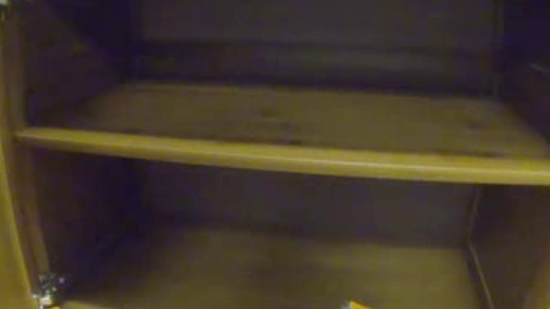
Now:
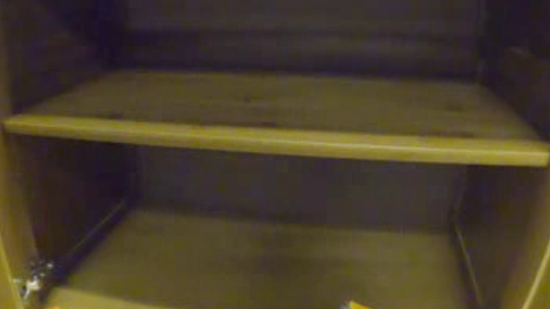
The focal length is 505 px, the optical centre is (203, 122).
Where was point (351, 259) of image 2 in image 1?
[367, 276]
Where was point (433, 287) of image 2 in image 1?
[449, 303]
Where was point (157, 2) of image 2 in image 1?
[173, 12]
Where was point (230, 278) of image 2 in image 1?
[244, 292]
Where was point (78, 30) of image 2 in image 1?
[94, 41]
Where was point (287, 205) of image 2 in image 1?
[301, 218]
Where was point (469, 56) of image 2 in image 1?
[487, 71]
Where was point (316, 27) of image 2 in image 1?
[334, 40]
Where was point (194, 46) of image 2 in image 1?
[210, 58]
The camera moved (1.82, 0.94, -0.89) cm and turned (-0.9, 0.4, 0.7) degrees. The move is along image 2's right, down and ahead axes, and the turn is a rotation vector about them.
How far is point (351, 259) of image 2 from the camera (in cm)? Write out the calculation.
Same point in image 1: (367, 276)
Lens distortion: too large to triangulate
Estimated depth ~ 73.5 cm
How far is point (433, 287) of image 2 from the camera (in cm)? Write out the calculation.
Same point in image 1: (449, 303)
Lens distortion: too large to triangulate
Estimated depth ~ 63.1 cm
